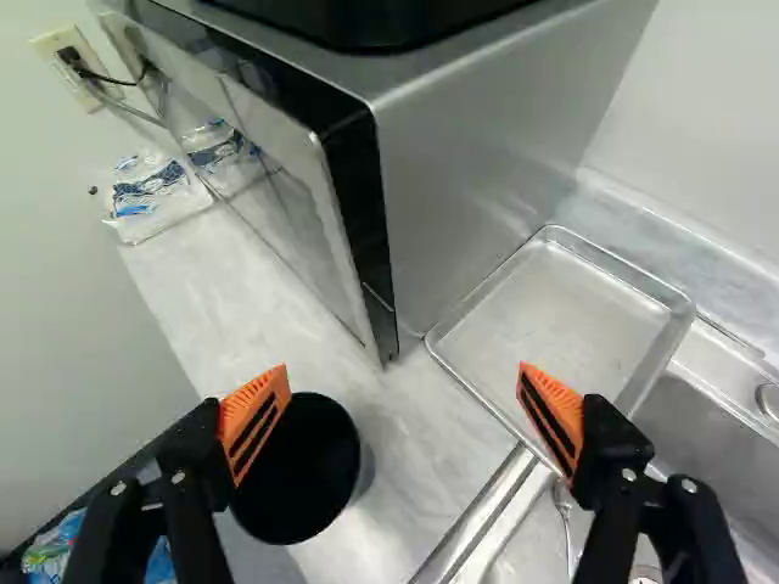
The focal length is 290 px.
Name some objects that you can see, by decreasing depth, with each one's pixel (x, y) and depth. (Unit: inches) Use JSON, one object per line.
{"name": "clear plastic bag", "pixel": [150, 191], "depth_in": 20.8}
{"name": "metal baking tray", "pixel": [564, 304], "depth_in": 16.9}
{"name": "metal spoon", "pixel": [561, 499], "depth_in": 12.5}
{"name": "stainless steel microwave", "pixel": [393, 186], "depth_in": 6.1}

